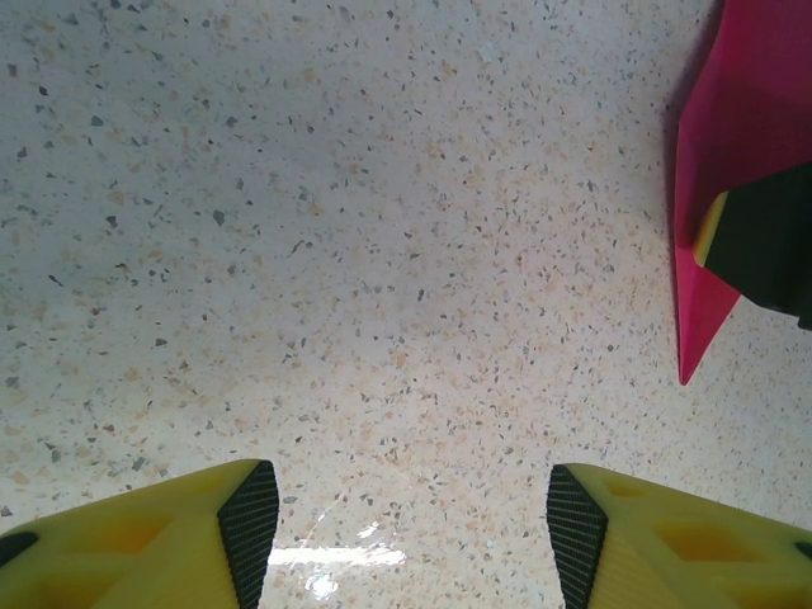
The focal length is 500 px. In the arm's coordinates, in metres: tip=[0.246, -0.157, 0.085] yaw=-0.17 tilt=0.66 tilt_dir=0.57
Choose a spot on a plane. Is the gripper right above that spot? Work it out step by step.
Plane: pixel (723, 127)
Spot straight below the gripper: (295, 399)
Gap right in the image ≈ 0.216 m
Gap up in the image ≈ 0.117 m
Image right, in the arm's axes = (cos(yaw), sin(yaw)) = (cos(-0.17), sin(-0.17)) = (0.986, -0.169)
Image up, in the arm's axes = (-sin(yaw), cos(yaw)) = (0.169, 0.986)
Move = gap right × image right + gap up × image up = 0.216 × (0.986, -0.169) + 0.117 × (0.169, 0.986) = (0.233, 0.079) m
Goal = tip + move = (0.246, -0.157) + (0.233, 0.079) = (0.479, -0.078) m
Length of the move = √(0.233² + 0.079²) = 0.246 m
Lined up (within 0.02 m)? 0.246 ≥ 0.02, so no
